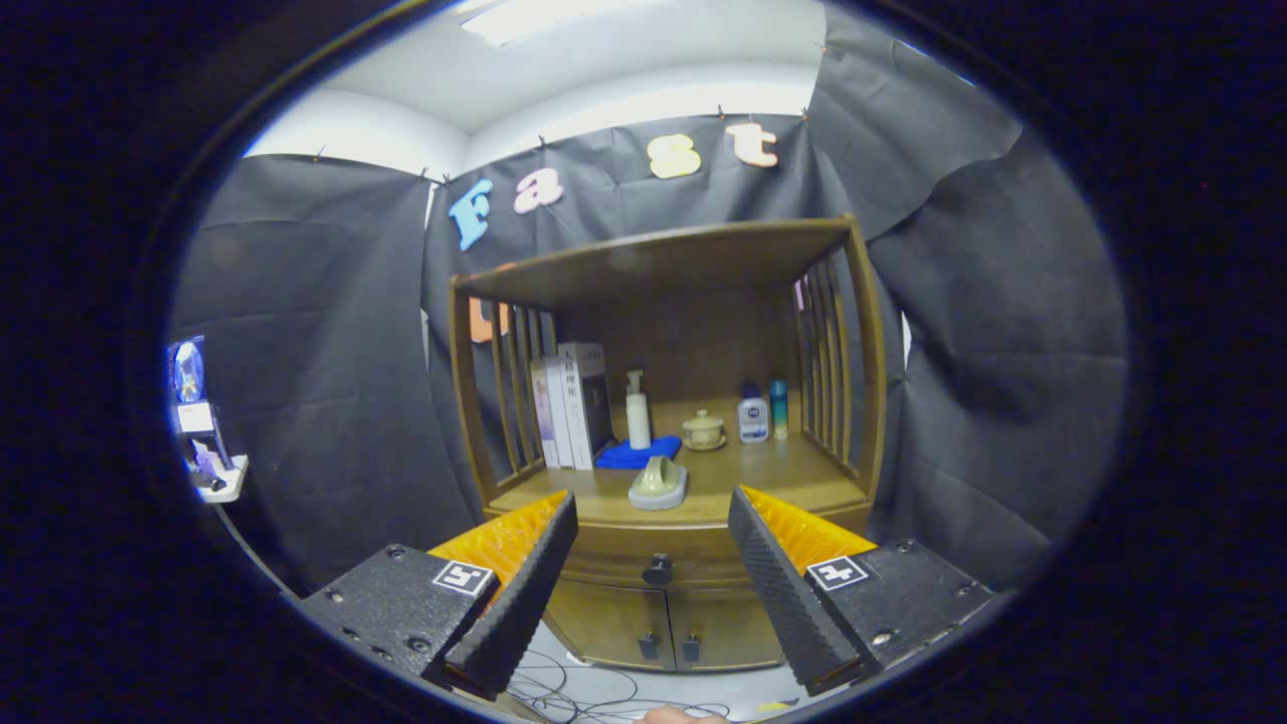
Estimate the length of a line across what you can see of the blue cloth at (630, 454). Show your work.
True size: about 16.1 cm
Endpoints: (597, 459), (678, 449)
Size in the image = sqrt((678 - 597)^2 + (459 - 449)^2) = 82 px
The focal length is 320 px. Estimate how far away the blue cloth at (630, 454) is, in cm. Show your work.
Depth = focal length * true size / size in the image = 320 * 16.1 / 82 = 62.8 cm
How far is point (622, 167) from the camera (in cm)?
111.5
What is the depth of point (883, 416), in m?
0.296
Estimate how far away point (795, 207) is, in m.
0.983
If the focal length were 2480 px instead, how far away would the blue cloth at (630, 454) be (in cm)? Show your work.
Depth = focal length * true size / size in the image = 2480 * 16.1 / 82 = 486.9 cm
